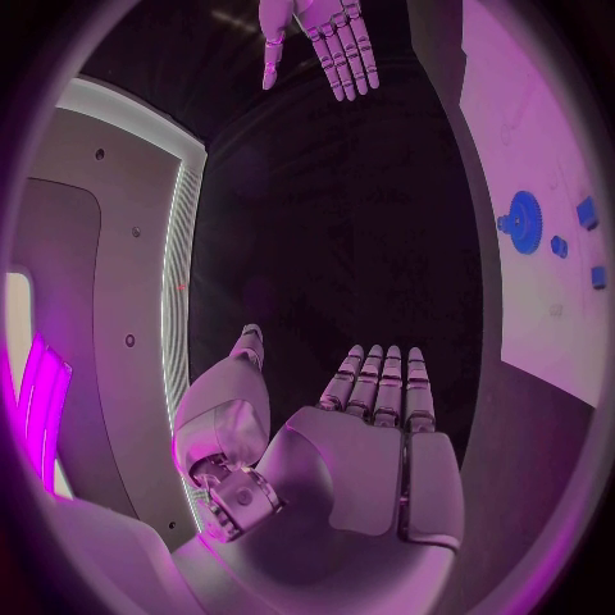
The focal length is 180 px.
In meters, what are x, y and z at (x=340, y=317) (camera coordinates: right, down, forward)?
(0.118, 0.030, 0.651)

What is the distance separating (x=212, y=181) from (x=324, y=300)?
120.3 centimetres

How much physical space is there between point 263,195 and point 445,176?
0.853m

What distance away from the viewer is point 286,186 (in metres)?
0.772

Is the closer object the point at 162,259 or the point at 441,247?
the point at 441,247

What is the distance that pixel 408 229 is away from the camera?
0.533 metres

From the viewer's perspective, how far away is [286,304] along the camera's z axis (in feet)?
2.494

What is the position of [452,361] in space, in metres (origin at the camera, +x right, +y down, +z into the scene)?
(0.495, 0.151, 0.458)

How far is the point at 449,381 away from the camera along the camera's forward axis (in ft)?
1.512

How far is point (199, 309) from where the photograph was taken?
1068 mm

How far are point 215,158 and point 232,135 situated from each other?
0.211m

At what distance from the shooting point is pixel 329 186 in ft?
2.198

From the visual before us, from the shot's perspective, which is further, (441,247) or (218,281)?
(218,281)

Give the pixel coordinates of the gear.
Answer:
(522, 222)

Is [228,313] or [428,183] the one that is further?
[228,313]

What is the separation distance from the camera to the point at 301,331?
2.376 ft

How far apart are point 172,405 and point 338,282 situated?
4.756 ft

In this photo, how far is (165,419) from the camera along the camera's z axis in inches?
39.51
